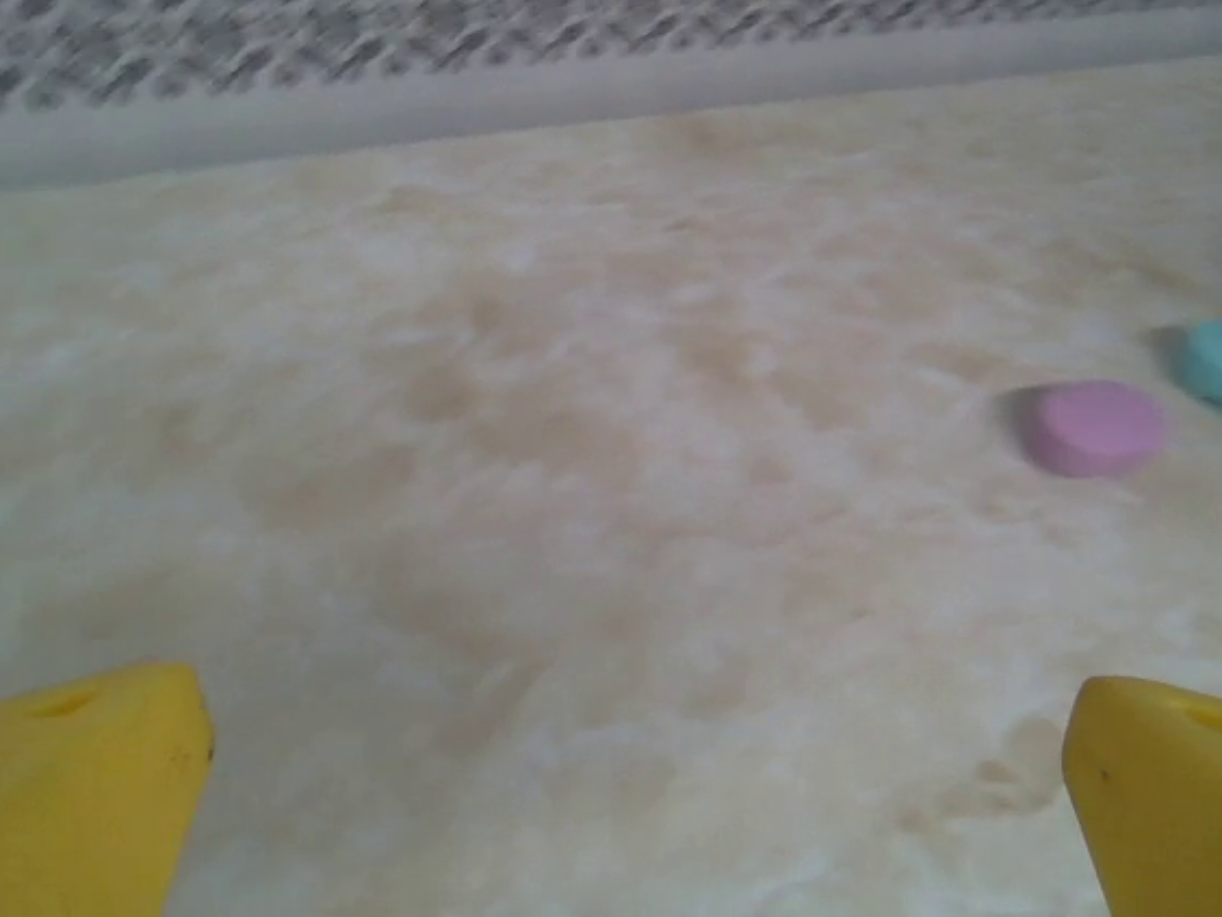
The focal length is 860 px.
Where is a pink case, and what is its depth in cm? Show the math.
Location: (1101, 428)
Endpoints: (1028, 428), (1166, 428)
Size in the image = 1166 − 1028 = 138 px
True size ≈ 6.1 cm
Depth = focal length × true size ÷ size in the image = 860 × 6.1 ÷ 138 = 38.0 cm
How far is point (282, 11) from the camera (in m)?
0.447
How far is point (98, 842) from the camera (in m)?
0.074
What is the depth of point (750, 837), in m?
0.275
